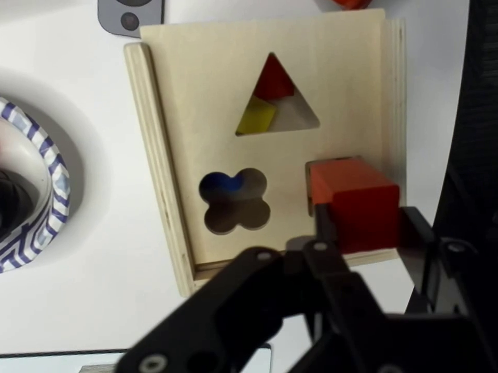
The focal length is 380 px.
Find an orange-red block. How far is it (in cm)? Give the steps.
Pixel: (351, 187)
Edge pixels: (328, 207), (398, 200)
Size in pixels = √((398 - 328)² + (207 - 200)²) = 70 px
True size ≈ 3.0 cm
Distance = focal length × true size / size in pixels = 380 × 3.0 / 70 = 16.3 cm
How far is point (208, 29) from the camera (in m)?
0.19
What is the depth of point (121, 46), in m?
0.30
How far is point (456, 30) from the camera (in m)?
0.34
